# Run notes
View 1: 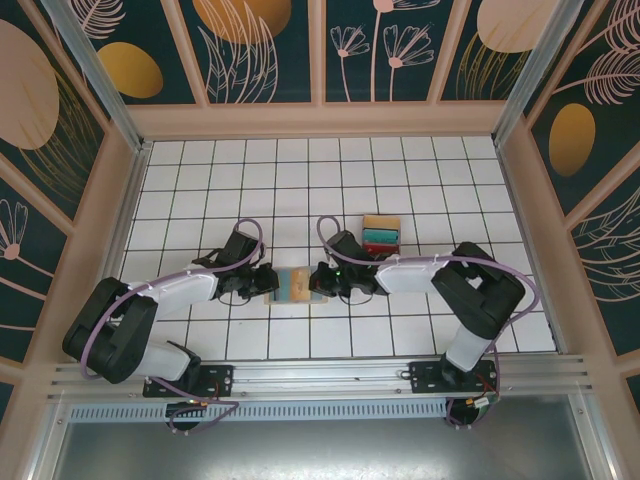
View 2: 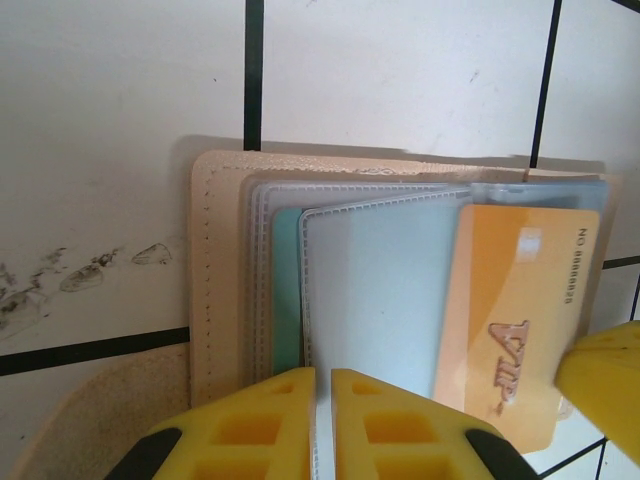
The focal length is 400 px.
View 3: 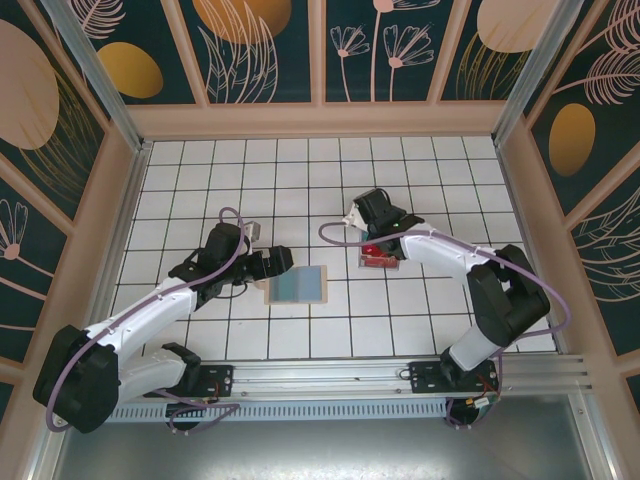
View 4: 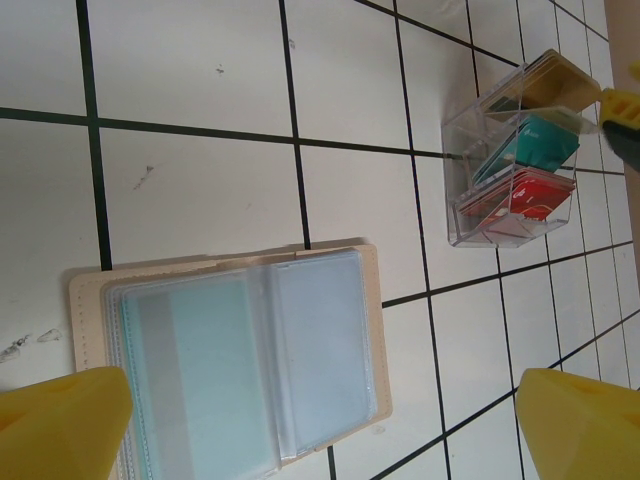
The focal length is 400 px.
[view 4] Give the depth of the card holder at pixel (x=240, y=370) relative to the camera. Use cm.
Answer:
Roughly 18.0 cm.
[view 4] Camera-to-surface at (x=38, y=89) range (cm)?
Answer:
Roughly 14.6 cm.
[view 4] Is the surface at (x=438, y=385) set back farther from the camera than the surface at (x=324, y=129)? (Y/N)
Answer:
Y.
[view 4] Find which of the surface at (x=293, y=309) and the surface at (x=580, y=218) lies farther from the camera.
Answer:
The surface at (x=580, y=218).
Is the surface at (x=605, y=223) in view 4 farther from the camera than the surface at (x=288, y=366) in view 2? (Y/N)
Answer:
Y.
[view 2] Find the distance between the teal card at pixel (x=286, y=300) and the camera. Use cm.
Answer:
Roughly 8.9 cm.
